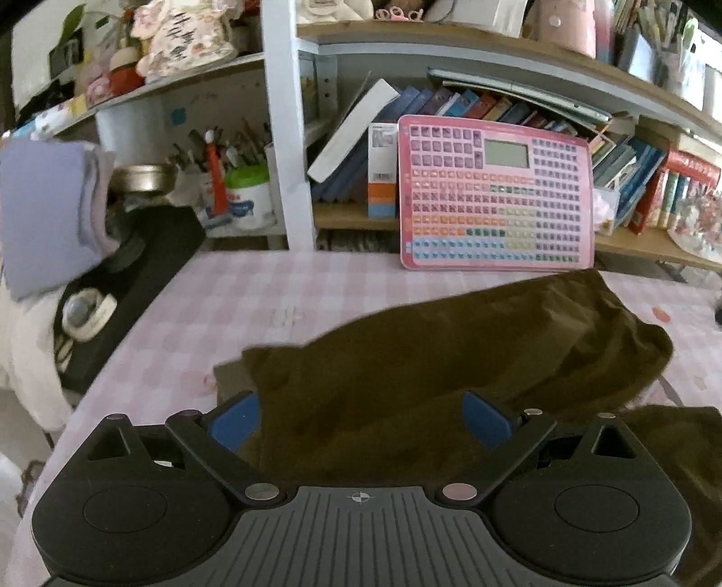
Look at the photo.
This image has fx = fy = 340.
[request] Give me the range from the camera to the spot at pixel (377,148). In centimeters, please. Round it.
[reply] 42 cm.
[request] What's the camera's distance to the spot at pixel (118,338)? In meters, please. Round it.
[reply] 0.34 m.
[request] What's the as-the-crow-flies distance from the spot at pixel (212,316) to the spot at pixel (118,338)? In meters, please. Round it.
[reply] 0.13 m.
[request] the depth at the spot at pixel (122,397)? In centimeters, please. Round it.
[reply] 28 cm.
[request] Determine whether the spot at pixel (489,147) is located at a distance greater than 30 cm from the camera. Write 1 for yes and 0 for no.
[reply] 1
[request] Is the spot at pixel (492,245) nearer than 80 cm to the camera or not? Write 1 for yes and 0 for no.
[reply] 1
